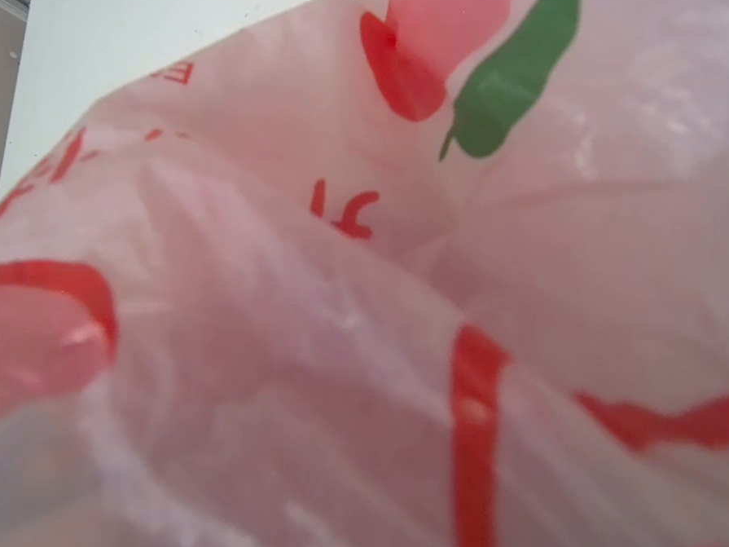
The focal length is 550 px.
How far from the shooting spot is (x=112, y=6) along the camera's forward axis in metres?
0.43

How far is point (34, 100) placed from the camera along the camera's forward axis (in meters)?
0.47

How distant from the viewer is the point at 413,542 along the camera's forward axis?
0.08 metres

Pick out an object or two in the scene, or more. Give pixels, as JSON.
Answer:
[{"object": "bag", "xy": [679, 188]}]

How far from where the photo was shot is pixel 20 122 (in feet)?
1.55

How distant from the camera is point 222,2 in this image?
0.36 meters
